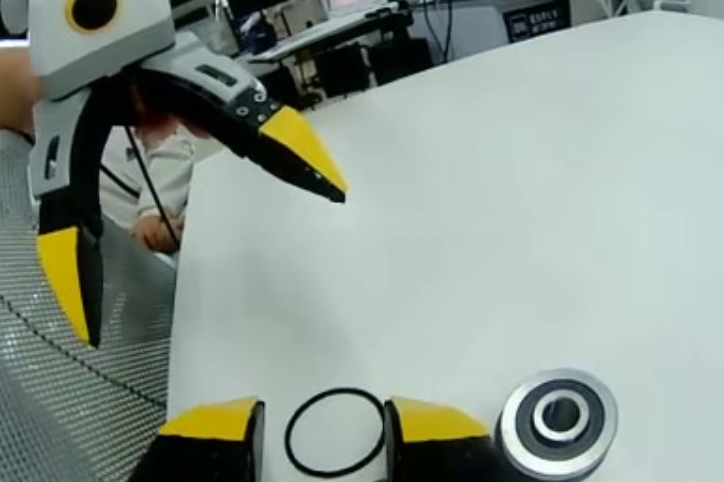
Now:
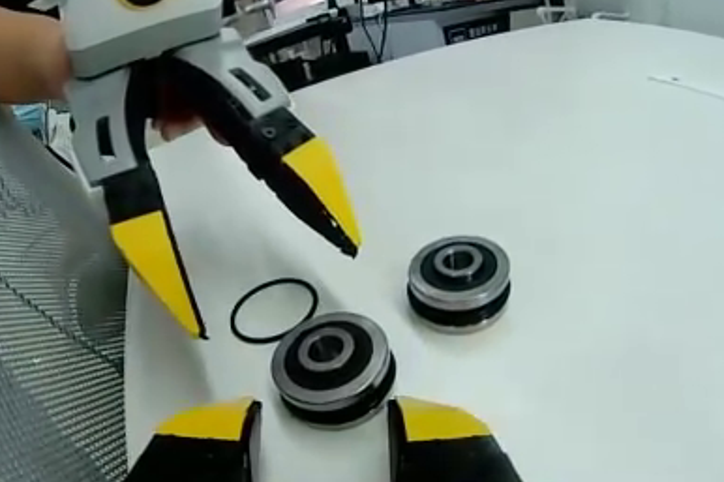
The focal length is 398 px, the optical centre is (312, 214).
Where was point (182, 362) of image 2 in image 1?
hidden
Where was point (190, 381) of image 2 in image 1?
out of view
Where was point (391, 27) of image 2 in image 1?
[449, 13]
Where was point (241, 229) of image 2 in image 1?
[298, 298]
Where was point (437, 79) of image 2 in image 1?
[514, 87]
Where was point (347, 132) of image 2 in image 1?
[419, 159]
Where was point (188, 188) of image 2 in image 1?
[239, 224]
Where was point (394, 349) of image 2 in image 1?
out of view
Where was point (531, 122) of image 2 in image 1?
[629, 160]
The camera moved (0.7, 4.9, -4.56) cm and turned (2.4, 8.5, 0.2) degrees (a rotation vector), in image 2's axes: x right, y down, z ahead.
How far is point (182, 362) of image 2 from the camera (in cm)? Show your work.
In image 1: hidden, so can't triangulate
Depth ≈ 17.1 cm
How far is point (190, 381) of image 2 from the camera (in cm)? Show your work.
In image 1: out of view, so can't triangulate
Depth ≈ 15.8 cm
